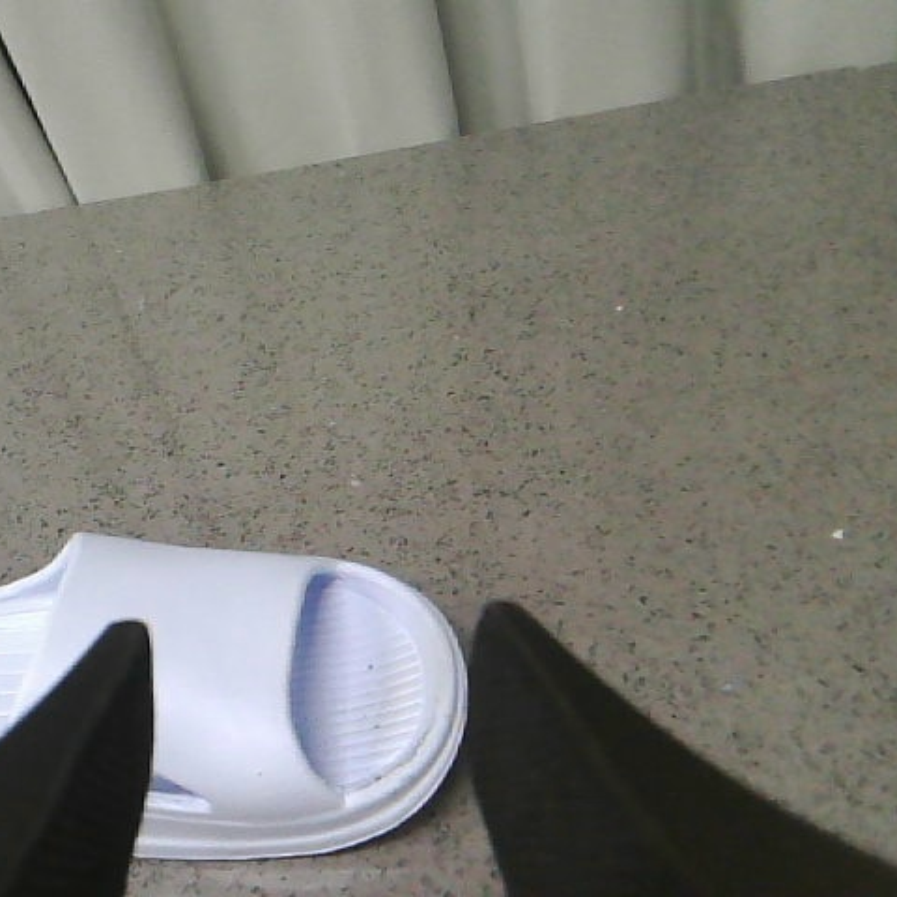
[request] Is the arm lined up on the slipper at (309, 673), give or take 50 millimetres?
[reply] Nope.
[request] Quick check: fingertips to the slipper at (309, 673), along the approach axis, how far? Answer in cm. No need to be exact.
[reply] 14
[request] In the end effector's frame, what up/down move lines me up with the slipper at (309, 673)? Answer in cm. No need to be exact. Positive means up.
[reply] -10
